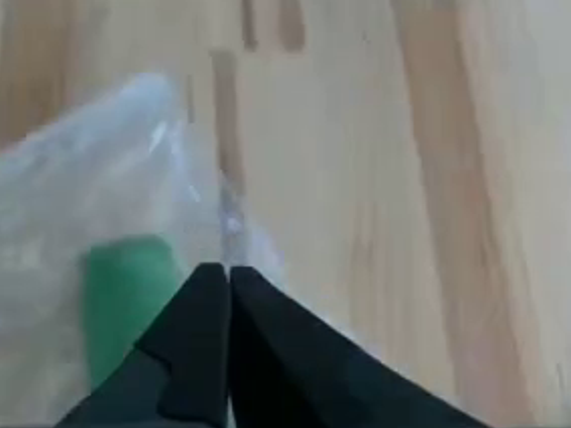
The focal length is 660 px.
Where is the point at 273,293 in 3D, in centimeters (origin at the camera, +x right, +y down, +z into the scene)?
(-0.2, 1.1, 9.5)

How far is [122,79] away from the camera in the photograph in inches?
10.32

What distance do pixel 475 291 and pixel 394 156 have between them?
2.45 inches

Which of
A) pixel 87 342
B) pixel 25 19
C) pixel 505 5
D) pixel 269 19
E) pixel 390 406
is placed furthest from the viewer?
pixel 505 5

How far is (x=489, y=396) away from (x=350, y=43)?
15.4cm

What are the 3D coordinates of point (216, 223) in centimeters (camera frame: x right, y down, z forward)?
(-2.7, 0.3, 25.6)

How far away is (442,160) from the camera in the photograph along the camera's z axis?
0.291 meters

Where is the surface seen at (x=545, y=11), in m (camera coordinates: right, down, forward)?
(0.121, -0.096, 0.330)

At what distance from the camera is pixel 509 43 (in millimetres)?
318

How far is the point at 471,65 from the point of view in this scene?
309mm

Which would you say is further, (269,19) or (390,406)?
(269,19)

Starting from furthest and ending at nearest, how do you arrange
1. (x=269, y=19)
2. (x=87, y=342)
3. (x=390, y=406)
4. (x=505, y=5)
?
(x=505, y=5) → (x=269, y=19) → (x=87, y=342) → (x=390, y=406)

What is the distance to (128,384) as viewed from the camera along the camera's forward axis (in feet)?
0.215

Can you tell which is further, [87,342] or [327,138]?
[327,138]

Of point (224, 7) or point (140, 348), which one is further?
point (224, 7)

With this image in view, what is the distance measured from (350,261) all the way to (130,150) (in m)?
0.097

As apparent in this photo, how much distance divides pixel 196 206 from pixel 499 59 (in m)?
0.158

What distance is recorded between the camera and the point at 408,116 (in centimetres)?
29.3

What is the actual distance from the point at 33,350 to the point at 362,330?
123mm

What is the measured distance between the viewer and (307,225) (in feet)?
0.873

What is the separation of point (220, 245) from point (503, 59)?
0.524 feet

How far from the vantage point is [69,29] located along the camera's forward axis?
10.32 inches

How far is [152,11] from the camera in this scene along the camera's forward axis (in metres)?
0.275
